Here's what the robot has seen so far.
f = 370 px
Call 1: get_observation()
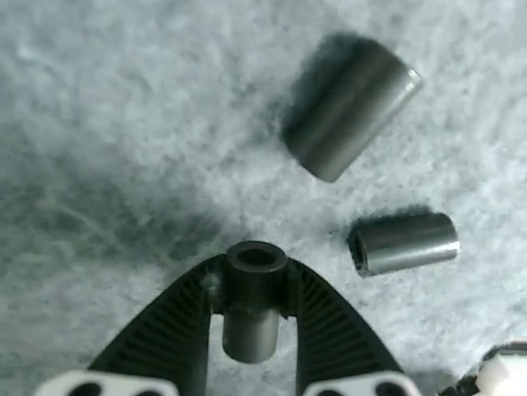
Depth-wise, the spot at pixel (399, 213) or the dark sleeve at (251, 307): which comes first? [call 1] It's the dark sleeve at (251, 307).
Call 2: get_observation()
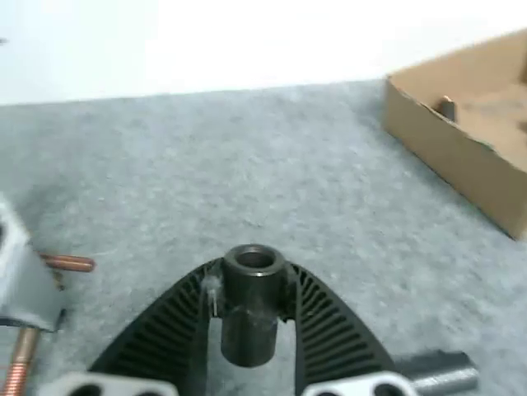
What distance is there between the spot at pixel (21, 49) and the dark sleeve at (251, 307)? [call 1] Estimated: 8.3 centimeters.
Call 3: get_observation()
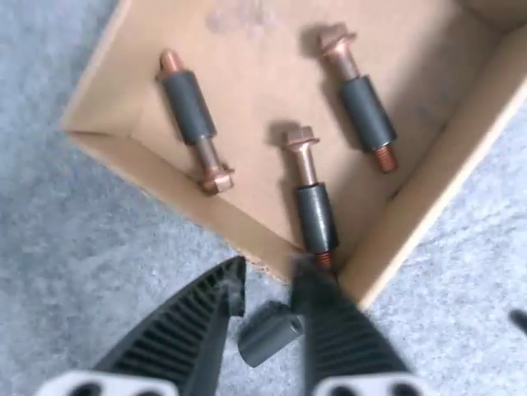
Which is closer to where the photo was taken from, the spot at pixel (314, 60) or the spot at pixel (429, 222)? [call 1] The spot at pixel (314, 60) is nearer.
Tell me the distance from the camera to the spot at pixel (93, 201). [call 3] The depth is 21.4 centimeters.
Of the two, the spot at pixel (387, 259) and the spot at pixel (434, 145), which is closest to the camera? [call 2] Should be the spot at pixel (387, 259).
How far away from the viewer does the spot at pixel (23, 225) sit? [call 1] I'd say 10.8 centimeters.
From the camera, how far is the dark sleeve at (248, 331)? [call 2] Looks like 10.9 centimeters.
